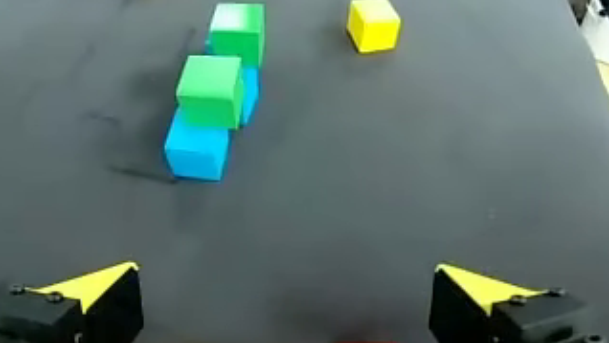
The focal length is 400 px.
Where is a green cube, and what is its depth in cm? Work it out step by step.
Pixel: (213, 85)
Edge pixels: (210, 56), (210, 127)
Apparent size = 127 - 56 = 71 px
True size ≈ 3.9 cm
Distance = focal length × true size / apparent size = 400 × 3.9 / 71 = 22.0 cm
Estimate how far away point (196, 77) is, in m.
0.210
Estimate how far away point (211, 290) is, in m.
0.199
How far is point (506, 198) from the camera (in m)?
0.230
